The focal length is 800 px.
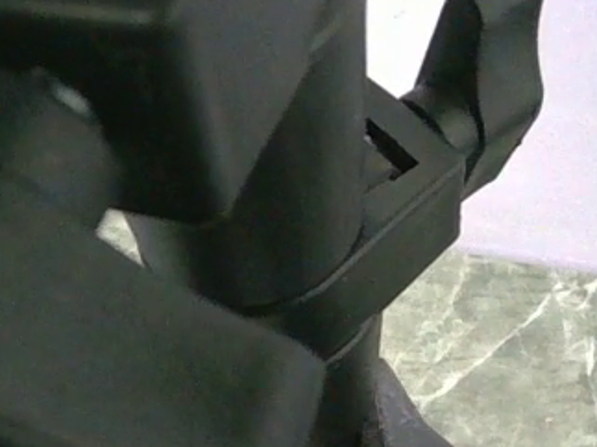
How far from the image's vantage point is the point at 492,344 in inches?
23.18

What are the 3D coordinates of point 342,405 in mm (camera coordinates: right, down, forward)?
(6, 25, 108)

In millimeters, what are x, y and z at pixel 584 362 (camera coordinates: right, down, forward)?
(212, 103, 572)

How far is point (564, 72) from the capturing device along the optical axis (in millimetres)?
496

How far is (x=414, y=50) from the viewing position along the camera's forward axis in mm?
515

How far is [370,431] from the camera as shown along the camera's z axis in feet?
0.328

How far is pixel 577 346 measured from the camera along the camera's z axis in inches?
22.88

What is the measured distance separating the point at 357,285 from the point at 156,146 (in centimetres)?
4.4

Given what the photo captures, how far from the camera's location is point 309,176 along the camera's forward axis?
0.265 feet

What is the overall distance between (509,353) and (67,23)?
0.569m

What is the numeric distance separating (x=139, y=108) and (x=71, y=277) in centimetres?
1.3

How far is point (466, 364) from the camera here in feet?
1.905

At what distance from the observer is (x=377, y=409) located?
0.109m

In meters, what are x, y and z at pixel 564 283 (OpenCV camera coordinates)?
(0.210, 0.048, 0.615)

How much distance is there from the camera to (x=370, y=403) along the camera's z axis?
0.112 meters
